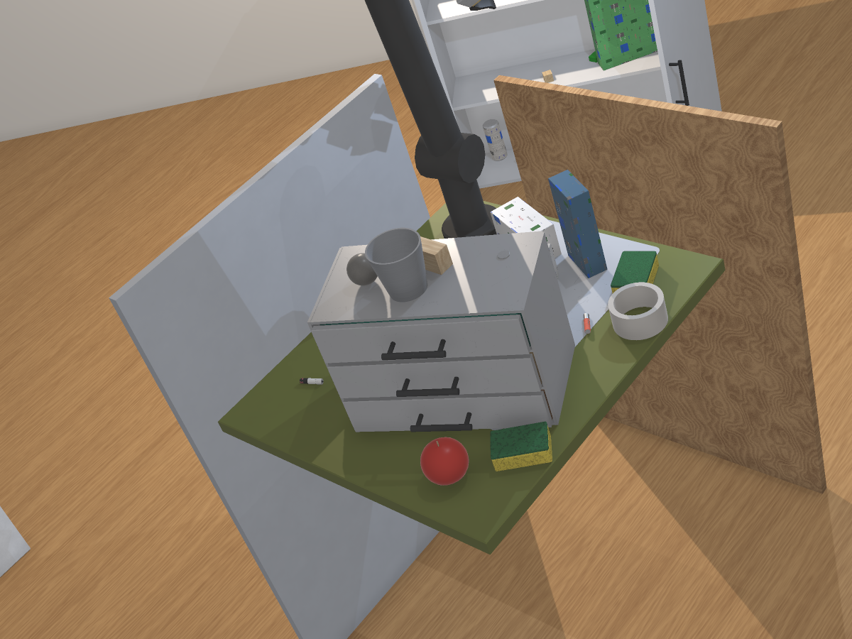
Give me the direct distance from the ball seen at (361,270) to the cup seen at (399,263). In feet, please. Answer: 0.4
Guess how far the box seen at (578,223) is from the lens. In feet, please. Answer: 7.5
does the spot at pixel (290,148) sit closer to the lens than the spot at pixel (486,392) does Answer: No
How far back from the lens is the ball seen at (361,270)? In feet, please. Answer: 6.8
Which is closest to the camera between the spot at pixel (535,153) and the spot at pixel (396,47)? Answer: spot at pixel (396,47)
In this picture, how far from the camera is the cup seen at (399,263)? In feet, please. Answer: 6.5
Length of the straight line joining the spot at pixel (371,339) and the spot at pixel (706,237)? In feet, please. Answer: 2.9
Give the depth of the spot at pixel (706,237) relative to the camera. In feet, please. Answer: 8.6
